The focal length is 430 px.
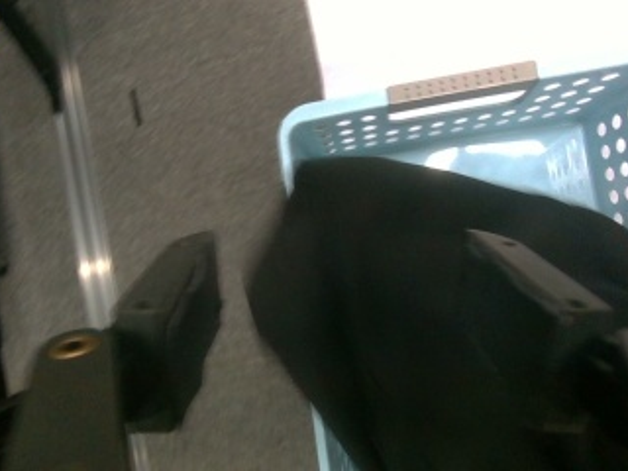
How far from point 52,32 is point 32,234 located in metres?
0.514

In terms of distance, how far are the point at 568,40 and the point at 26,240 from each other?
3.811ft

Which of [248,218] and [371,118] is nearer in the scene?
[371,118]

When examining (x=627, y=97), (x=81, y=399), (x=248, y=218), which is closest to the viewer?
(x=81, y=399)

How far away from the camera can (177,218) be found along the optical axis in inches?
39.04

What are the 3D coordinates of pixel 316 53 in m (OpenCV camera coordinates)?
(0.002, -0.136, 0.320)

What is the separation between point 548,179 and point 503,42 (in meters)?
0.105

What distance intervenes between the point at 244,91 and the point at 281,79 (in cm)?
9.1

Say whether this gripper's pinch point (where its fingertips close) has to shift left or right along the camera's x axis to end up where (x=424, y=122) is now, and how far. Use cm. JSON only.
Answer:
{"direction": "right", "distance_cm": 6.4}

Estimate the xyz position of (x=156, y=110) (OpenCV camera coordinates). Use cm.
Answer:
(-38.0, -29.9, 100.7)

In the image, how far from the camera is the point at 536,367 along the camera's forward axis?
0.244ft

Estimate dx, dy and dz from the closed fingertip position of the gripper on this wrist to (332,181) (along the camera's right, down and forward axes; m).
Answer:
(0.006, -0.041, 0.151)

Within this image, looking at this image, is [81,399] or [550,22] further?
[550,22]

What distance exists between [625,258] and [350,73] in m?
0.216

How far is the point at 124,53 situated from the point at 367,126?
3.228ft

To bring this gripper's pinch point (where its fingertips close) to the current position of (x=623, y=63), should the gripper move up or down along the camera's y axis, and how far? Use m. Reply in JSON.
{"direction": "up", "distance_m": 0.096}

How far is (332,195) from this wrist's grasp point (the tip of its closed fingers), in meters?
0.151

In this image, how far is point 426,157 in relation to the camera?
31.2 cm

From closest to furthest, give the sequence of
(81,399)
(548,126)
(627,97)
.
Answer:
(81,399) → (627,97) → (548,126)

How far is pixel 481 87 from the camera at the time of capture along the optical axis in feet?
0.757

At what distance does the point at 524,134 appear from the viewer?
303mm

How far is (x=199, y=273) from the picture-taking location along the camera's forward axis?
84 millimetres

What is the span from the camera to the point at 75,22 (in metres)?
1.043

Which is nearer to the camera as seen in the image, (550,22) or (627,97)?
(627,97)

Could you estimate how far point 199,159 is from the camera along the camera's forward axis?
0.993 meters

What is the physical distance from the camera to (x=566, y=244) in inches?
9.83

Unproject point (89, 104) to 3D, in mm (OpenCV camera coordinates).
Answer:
(-553, -321, 1024)
